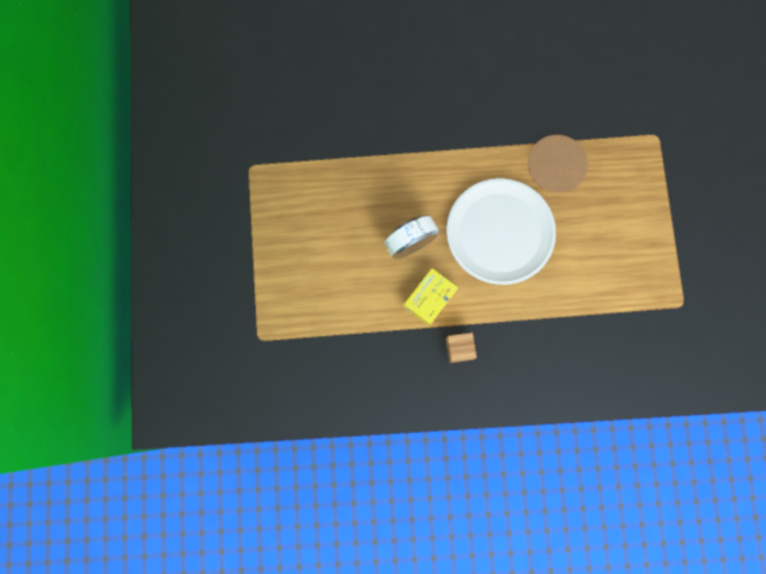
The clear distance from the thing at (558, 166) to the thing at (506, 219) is 19 mm.
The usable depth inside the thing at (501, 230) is 11 mm.
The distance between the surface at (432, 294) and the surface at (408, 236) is 106 mm.
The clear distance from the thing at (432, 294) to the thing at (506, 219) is 33 mm.
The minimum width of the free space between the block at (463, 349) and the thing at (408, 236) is 148 mm.
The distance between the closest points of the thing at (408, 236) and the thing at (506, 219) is 23 mm.
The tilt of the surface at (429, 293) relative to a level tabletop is 0°.
